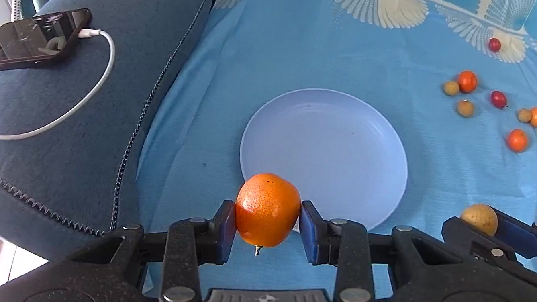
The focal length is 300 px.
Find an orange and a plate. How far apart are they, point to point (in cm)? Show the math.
Orange: pixel (267, 205), depth ≈ 13.4 cm
Plate: pixel (325, 141), depth ≈ 36.3 cm
Offset across the image ≈ 7.4 cm
Depth offset = 36.3 − 13.4 = 22.9 cm
Straight-line distance = √(offset across the image² + depth offset²) = √(7.4² + 22.9²) = 24.1 cm
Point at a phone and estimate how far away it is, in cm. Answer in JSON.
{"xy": [35, 41], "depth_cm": 22.2}
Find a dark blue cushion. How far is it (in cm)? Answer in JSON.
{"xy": [46, 192], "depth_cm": 19.0}
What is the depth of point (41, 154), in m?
0.19
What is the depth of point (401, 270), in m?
0.08
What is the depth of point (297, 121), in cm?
37.3
